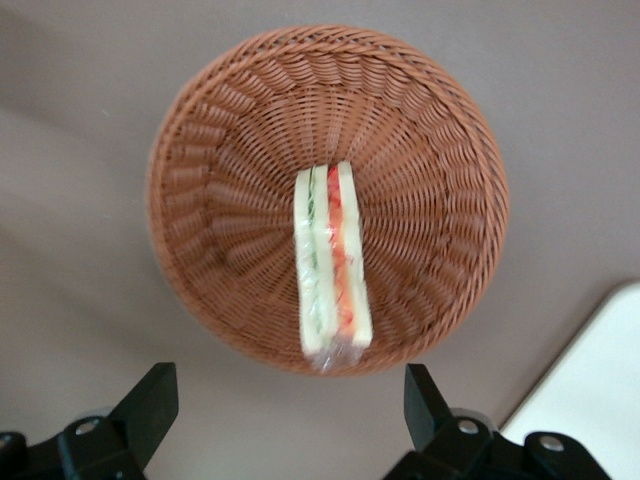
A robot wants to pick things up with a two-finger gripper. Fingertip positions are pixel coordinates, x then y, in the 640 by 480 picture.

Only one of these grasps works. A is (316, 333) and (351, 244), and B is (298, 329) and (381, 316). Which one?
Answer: B

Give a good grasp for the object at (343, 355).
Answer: [[282, 295], [386, 287]]

